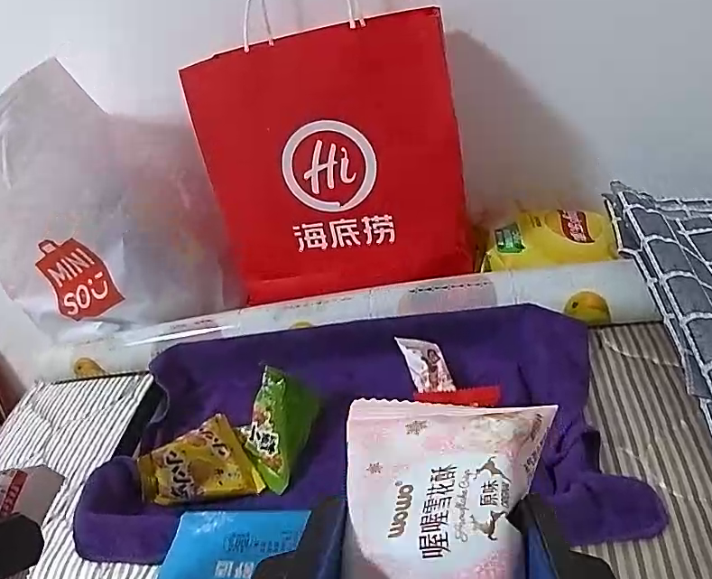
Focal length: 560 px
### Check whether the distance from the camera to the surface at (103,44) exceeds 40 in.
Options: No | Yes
No

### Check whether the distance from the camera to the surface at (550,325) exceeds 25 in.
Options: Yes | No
No

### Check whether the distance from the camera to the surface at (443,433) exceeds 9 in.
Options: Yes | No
No

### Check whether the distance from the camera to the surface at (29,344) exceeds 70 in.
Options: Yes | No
No

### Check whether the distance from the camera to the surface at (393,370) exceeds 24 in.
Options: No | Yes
No

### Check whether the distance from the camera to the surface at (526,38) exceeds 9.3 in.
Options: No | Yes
Yes

